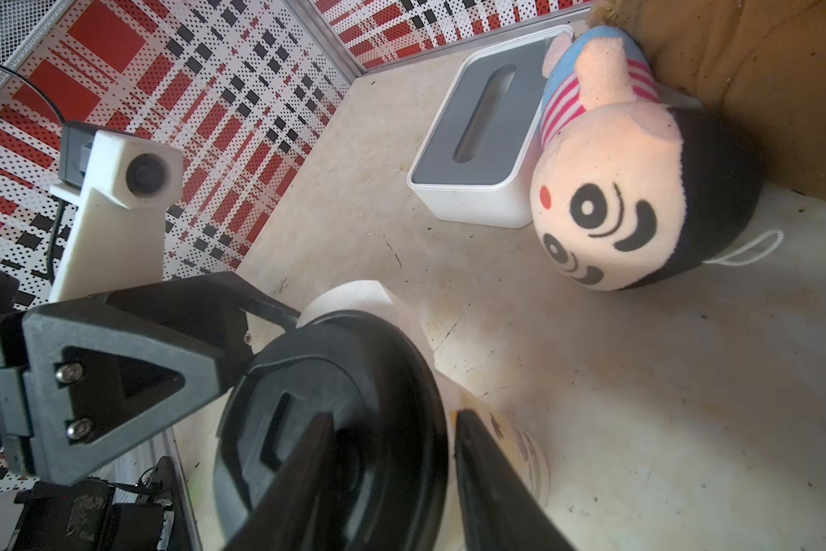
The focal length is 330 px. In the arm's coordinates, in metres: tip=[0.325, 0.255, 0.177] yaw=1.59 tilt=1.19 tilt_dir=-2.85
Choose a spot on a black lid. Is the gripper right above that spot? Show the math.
Black lid: pixel (345, 367)
Spot straight below the gripper: (394, 440)
Error right in the picture ≈ -0.009 m
Error up in the picture ≈ 0.017 m
Picture right, in the arm's axes = (cos(yaw), sin(yaw)) = (cos(1.59), sin(1.59)) = (-0.019, 1.000)
Picture up, in the arm's axes = (-sin(yaw), cos(yaw)) = (-1.000, -0.019)
Move = error right · picture right + error up · picture up = -0.009 · (-0.019, 1.000) + 0.017 · (-1.000, -0.019) = (-0.017, -0.009) m
New position = tip + move = (0.325, 0.255) + (-0.017, -0.009) = (0.308, 0.246) m
Distance to move = √((-0.017)² + (-0.009)²) = 0.019 m
Lined up (within 0.02 m)? 0.019 < 0.02, so yes
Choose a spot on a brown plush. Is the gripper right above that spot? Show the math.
Brown plush: pixel (740, 39)
Spot straight below the gripper: (394, 440)
Error right in the picture ≈ 0.170 m
Error up in the picture ≈ 0.174 m
Picture right, in the arm's axes = (cos(yaw), sin(yaw)) = (cos(1.59), sin(1.59)) = (-0.019, 1.000)
Picture up, in the arm's axes = (-sin(yaw), cos(yaw)) = (-1.000, -0.019)
Move = error right · picture right + error up · picture up = 0.170 · (-0.019, 1.000) + 0.174 · (-1.000, -0.019) = (-0.177, 0.167) m
New position = tip + move = (0.325, 0.255) + (-0.177, 0.167) = (0.148, 0.422) m
Distance to move = √((-0.177)² + 0.167²) = 0.243 m
Lined up (within 0.02 m)? 0.243 ≥ 0.02, so no
